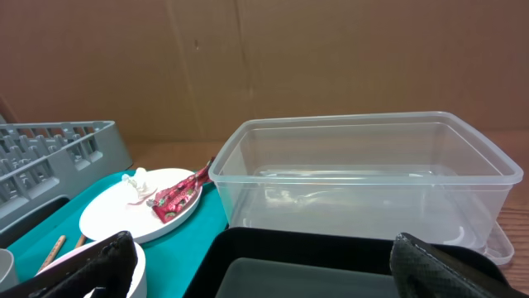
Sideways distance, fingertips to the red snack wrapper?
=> left 0.133 m
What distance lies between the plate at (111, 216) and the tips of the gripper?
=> 0.415 m
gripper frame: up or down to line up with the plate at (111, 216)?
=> down
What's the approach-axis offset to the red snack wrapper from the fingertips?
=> 0.266 m
